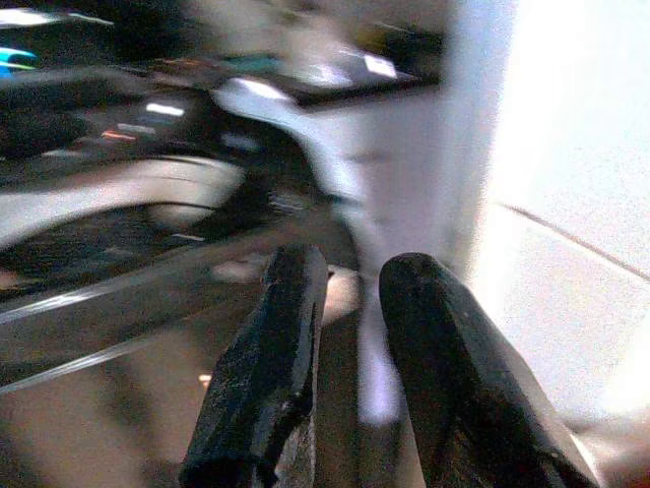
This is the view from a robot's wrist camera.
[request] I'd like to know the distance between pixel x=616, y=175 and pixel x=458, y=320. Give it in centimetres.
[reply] 18.3 cm.
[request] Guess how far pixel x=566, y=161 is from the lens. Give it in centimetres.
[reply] 22.0 cm.
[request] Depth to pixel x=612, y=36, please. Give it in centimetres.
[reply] 18.2 cm.
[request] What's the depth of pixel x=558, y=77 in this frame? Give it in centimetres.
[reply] 20.7 cm.
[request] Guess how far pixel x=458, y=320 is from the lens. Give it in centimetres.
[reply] 6.9 cm.
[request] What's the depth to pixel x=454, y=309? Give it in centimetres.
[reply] 7.2 cm.
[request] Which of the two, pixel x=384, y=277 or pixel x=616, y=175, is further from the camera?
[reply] Pixel x=616, y=175.
